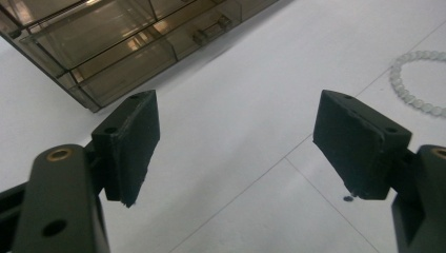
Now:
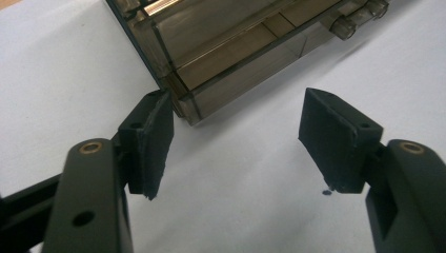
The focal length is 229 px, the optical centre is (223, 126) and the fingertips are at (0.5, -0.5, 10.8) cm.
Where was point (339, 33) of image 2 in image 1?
[198, 41]
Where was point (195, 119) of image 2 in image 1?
[94, 107]
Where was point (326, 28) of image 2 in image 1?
[190, 39]
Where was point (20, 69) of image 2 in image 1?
out of view
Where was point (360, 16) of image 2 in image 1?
[213, 29]
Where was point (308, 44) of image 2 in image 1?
[181, 51]
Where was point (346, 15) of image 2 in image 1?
[202, 29]
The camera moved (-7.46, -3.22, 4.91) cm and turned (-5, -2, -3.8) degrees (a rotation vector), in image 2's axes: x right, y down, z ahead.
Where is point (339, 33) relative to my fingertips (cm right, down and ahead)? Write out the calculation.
Same point in image 1: (198, 41)
Lens distortion: small
With the camera's turn undone = (198, 41) rotated by (5, 2, 3.8) degrees = (212, 16)
Disparity in x = 212 - 339 = -127 px
Pixels from centre = 212 - 223 = -11 px
Depth = (focal length * move right - pixels from centre * move ahead) / disparity = (229 * (-7.46) - (-11) * 4.91) / (-127) = (-1708.34 - (-54.01)) / (-127) = -1654.33 / (-127) = 13.0 cm
Right of the camera = (x - centre x) * depth / focal length = (339 - 223) * 13.0 / 229 = 6.6 cm
Down from the camera = (y - centre y) * depth / focal length = (33 - 126) * 13.0 / 229 = -5.3 cm
From the fingertips = (right, down, depth) - fingertips = (6.6, -5.3, 13.0) - (0.5, -0.5, 10.8) = (6.1, -4.8, 2.2) cm
Between the fingers? no
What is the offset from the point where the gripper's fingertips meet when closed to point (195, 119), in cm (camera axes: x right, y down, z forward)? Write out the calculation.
Same point in image 1: (94, 107)
Lens distortion: small
With the camera's turn undone = (94, 107) rotated by (5, 2, 3.8) degrees = (105, 79)
Disparity in x = 105 - 195 = -90 px
Pixels from centre = 105 - 223 = -118 px
Depth = (focal length * move right - pixels from centre * move ahead) / disparity = (229 * (-7.46) - (-118) * 4.91) / (-90) = (-1708.34 - (-579.38)) / (-90) = -1128.96 / (-90) = 12.5 cm
Right of the camera = (x - centre x) * depth / focal length = (195 - 223) * 12.5 / 229 = -1.5 cm
Down from the camera = (y - centre y) * depth / focal length = (119 - 126) * 12.5 / 229 = -0.4 cm
From the fingertips = (right, down, depth) - fingertips = (-1.5, -0.4, 12.5) - (0.5, -0.5, 10.8) = (-2.0, 0.1, 1.7) cm
Between the fingers? no
